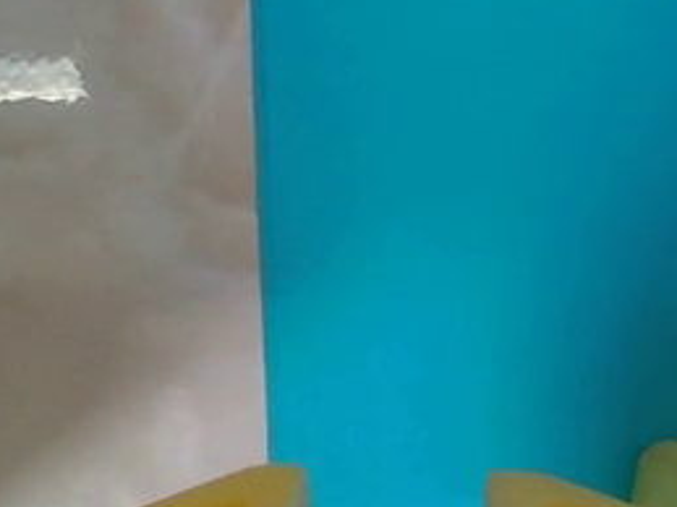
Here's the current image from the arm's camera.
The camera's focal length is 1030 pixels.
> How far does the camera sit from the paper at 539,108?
13.1 centimeters
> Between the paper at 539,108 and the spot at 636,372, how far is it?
4.5 centimeters
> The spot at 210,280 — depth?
10.9 centimeters
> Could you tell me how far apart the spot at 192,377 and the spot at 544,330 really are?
5.2 centimeters
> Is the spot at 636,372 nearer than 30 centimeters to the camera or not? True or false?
true
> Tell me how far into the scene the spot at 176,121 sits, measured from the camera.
10.2 centimeters
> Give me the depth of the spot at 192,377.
11.0 centimeters
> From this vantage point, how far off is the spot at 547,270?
13.8 centimeters
